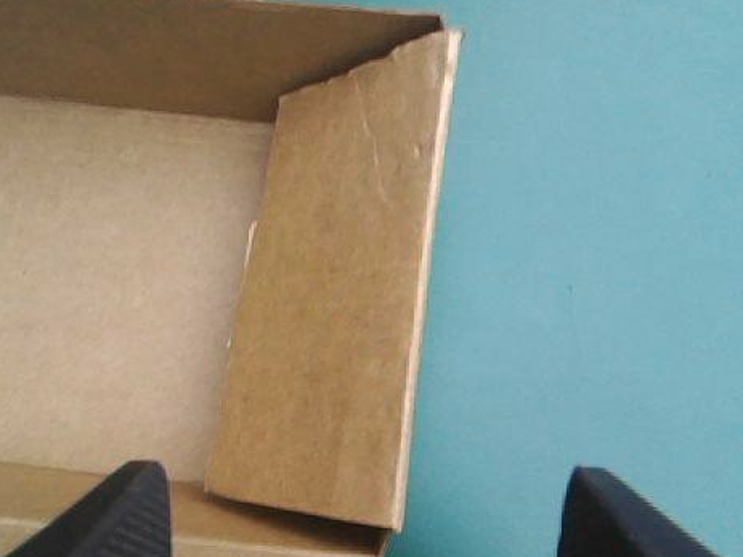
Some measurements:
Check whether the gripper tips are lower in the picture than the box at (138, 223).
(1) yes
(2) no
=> 1
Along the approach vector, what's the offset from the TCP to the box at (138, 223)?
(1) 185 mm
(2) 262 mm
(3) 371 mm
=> 2
